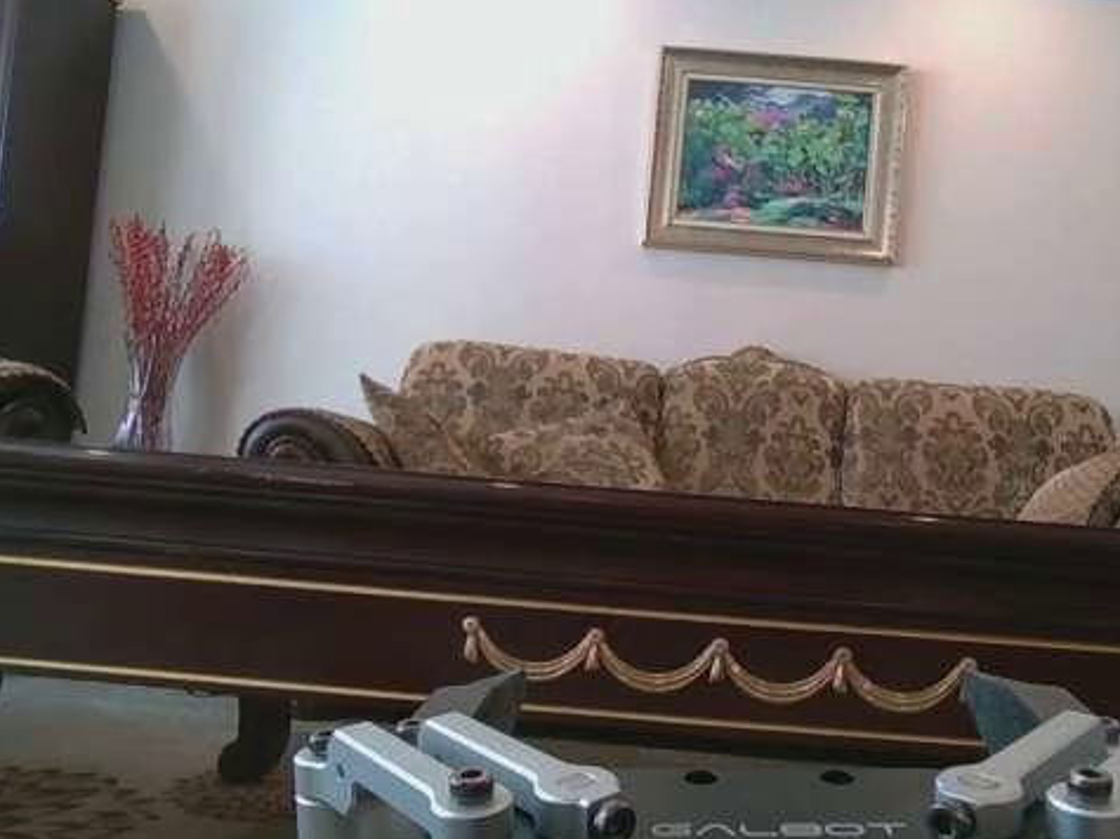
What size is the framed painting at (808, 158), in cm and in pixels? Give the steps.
True size ~ 79.2 cm
Opposite edges: (654, 146), (899, 166)
Apparent size = sqrt((899 - 654)**2 + (166 - 146)**2) = 246 px
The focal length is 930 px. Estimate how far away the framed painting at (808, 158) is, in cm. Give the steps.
Distance from the camera = focal length * true size / apparent size = 930 * 79.2 / 246 = 299.4 cm
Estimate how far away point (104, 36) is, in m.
2.969
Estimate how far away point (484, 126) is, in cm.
301.3
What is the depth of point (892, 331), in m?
2.961
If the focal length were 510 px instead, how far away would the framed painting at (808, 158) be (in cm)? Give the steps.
Distance from the camera = focal length * true size / apparent size = 510 * 79.2 / 246 = 164.2 cm
